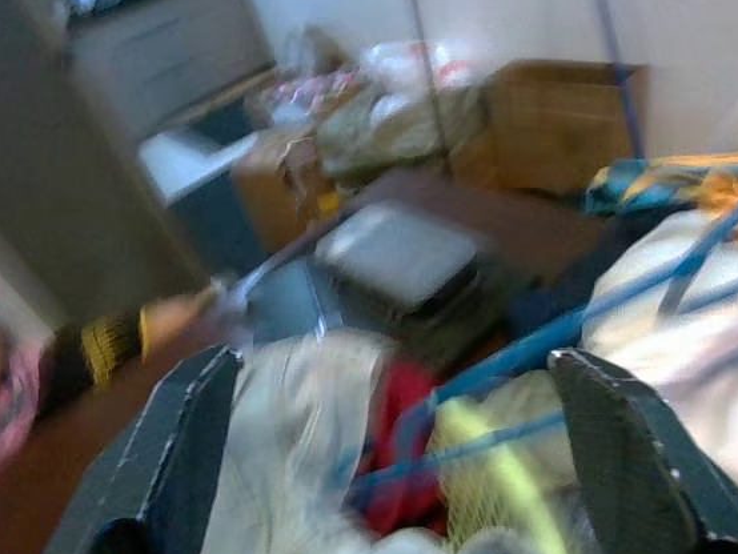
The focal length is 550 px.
Query: Is the surface at <392, 282> at less than 80 cm from the camera? Answer in JSON.
Result: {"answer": true}
Query: The surface at <496, 532> and the surface at <59, 549>: which one is nearer to the camera? Answer in JSON.
Result: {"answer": "surface at <59, 549>"}
Query: Quick one: depth of the surface at <345, 341>? Use cm. Answer in JSON.
Result: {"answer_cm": 36.2}
Query: I need the actual distance from the surface at <496, 532> to the surface at <442, 358>, not the on-screen one. Use cm. Answer in JSON.
Result: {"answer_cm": 18.0}
Query: I'm checking: the surface at <184, 466> further than 4 cm from the camera? Answer in JSON.
Result: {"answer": true}
Query: What's the depth to the surface at <442, 358>? Use cm. Answer in JSON.
Result: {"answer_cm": 46.2}
Query: The surface at <356, 477> is how far from the camera? Use cm. Answer in JSON.
Result: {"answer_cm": 34.1}
